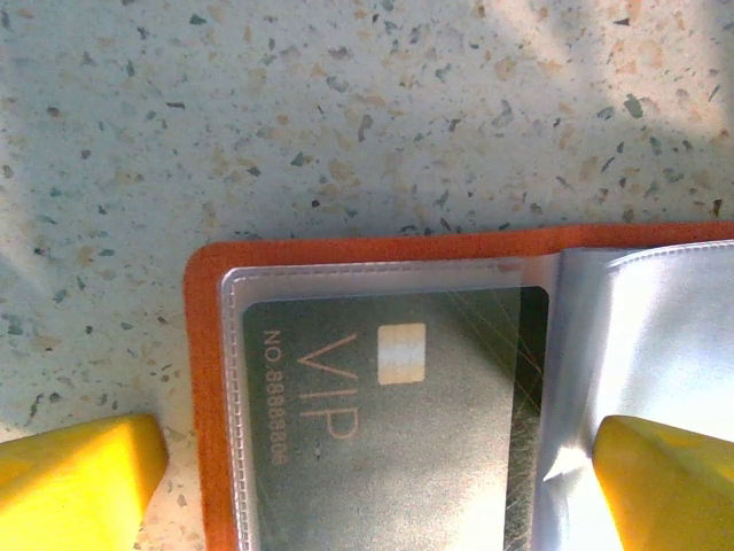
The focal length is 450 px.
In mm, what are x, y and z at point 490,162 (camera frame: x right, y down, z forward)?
(24, -22, 88)

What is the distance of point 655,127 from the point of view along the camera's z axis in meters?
0.09

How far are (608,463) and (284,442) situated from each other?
2.52 inches

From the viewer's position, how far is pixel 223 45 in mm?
80

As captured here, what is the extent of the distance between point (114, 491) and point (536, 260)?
0.09 metres

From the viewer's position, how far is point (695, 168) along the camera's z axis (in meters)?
0.09

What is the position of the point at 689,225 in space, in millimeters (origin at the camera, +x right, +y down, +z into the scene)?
(67, -10, 91)

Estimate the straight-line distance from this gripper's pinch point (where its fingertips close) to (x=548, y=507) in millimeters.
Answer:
41

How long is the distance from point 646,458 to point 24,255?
0.388ft

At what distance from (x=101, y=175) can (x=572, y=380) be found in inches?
3.87

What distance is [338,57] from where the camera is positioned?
0.08 m

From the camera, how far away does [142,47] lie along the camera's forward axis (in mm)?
78

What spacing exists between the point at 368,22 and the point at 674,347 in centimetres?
9.2

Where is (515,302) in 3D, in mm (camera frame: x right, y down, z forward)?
(28, 5, 85)

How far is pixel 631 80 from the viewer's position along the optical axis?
0.289 ft

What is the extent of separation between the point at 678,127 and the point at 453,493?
0.09 meters

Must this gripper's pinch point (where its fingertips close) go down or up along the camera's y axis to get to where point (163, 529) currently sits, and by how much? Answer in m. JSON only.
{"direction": "down", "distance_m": 0.021}

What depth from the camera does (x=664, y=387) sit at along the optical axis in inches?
3.85

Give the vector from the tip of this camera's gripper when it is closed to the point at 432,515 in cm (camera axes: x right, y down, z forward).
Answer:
(1.3, 1.6, 0.0)

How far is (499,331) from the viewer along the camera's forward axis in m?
0.09

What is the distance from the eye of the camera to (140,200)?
0.08 metres

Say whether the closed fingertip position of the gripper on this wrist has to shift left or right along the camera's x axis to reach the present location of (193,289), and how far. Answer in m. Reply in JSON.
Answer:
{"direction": "left", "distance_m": 0.033}
